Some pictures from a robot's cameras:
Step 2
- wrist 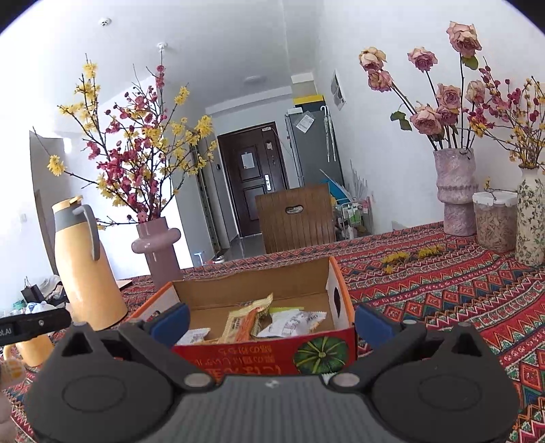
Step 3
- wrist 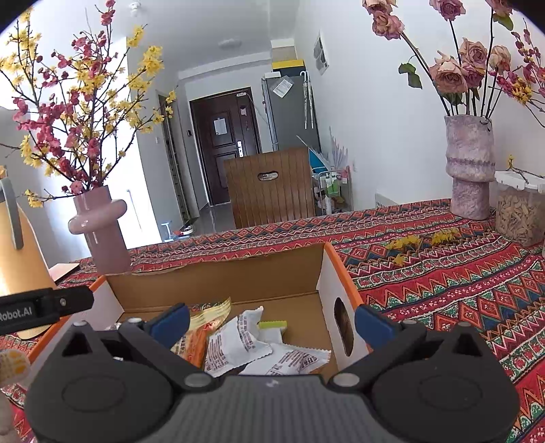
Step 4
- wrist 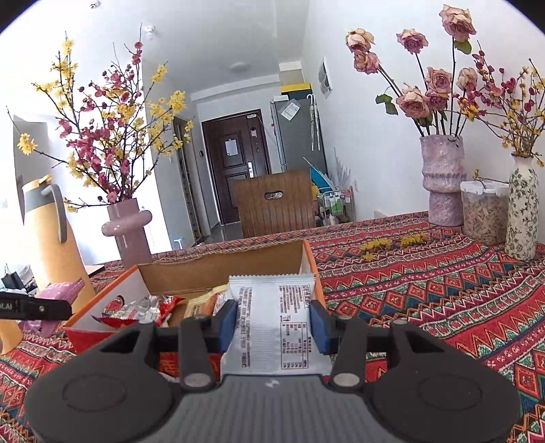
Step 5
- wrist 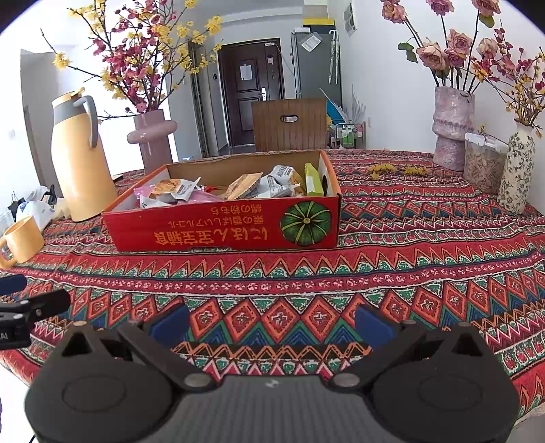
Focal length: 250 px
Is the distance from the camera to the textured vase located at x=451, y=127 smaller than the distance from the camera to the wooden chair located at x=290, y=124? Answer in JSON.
{"estimate": true}
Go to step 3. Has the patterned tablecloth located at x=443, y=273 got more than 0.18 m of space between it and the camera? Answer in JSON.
{"estimate": true}
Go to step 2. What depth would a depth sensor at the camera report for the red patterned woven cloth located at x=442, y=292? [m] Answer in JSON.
{"estimate_m": 0.35}
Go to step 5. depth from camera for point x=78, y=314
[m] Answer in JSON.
{"estimate_m": 0.23}
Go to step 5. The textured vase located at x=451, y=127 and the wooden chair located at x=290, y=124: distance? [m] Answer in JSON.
{"estimate_m": 0.86}
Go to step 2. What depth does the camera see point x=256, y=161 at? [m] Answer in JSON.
{"estimate_m": 4.78}
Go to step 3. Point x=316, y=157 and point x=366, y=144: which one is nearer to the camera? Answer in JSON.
{"estimate": "point x=366, y=144"}
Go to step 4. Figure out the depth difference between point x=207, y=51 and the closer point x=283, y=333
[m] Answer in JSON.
{"estimate_m": 2.38}
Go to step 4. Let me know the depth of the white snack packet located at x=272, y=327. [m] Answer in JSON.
{"estimate_m": 0.12}
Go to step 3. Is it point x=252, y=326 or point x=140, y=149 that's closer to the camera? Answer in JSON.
{"estimate": "point x=252, y=326"}
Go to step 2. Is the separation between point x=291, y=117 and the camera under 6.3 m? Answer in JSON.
{"estimate": true}
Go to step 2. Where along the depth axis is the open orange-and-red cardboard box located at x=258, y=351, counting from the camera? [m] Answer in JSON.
{"estimate_m": 0.25}
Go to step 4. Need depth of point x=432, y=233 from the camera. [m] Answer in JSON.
{"estimate_m": 0.52}
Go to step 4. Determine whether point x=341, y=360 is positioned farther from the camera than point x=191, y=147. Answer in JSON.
{"estimate": false}
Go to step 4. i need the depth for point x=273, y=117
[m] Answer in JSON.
{"estimate_m": 2.85}
